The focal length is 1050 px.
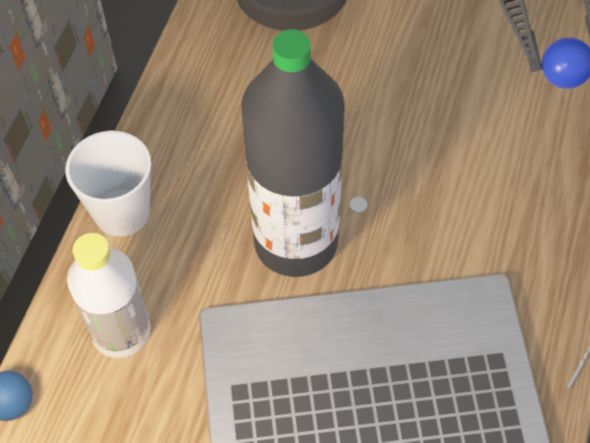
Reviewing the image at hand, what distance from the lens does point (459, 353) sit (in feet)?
3.332

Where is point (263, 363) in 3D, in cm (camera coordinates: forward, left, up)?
(101.3, 3.1, -13.6)

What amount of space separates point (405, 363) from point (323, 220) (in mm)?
159

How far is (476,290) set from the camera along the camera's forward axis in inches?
41.33

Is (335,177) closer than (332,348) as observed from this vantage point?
Yes

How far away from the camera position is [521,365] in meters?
1.008

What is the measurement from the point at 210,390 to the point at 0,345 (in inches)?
35.15

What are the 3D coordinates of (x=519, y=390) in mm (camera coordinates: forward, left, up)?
(996, -212, -160)

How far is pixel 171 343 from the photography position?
40.85 inches

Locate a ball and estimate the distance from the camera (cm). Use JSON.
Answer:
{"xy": [567, 63], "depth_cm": 86.4}

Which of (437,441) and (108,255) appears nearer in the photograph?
(108,255)

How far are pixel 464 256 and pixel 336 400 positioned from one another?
0.210 metres

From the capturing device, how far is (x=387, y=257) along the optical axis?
1.084m

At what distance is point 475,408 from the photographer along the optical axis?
98.6 cm

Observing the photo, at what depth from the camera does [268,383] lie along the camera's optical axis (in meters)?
1.003

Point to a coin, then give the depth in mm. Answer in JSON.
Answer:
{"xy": [358, 204], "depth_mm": 1114}

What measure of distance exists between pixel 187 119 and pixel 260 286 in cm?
22.5

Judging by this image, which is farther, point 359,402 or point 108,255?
point 359,402

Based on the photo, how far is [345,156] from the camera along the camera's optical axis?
3.764 ft
